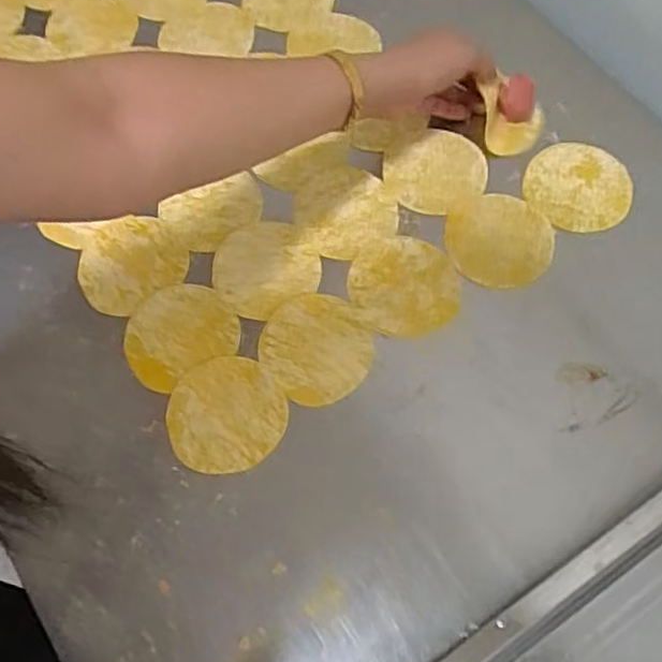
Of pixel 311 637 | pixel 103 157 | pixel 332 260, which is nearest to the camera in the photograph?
pixel 103 157

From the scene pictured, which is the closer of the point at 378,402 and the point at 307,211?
the point at 378,402

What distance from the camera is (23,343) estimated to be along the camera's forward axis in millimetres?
527

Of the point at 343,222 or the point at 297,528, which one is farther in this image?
the point at 343,222

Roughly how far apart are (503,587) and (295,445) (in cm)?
16.4

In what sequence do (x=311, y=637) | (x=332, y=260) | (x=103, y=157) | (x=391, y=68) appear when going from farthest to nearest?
(x=332, y=260)
(x=391, y=68)
(x=311, y=637)
(x=103, y=157)

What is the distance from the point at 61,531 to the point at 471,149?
16.64 inches

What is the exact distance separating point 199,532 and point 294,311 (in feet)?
0.563

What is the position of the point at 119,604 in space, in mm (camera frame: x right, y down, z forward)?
(-136, 177, 451)

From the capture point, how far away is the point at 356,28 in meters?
0.629

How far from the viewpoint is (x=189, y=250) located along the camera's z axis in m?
0.551

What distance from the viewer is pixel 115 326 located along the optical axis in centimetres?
52.6

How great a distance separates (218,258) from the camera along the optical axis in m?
0.547

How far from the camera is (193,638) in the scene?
44.4cm

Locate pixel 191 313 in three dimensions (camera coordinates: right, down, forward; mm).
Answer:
(-105, -13, 529)

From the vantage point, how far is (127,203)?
1.199 feet

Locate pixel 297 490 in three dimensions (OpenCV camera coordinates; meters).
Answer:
(-0.023, 0.109, 0.478)

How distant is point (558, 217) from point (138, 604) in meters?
0.413

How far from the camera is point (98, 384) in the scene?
1.679 ft

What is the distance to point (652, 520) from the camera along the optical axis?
41.9 cm

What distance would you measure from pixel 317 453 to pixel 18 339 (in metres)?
0.243

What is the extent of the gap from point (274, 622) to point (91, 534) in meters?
0.135

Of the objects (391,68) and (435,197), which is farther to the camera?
(435,197)
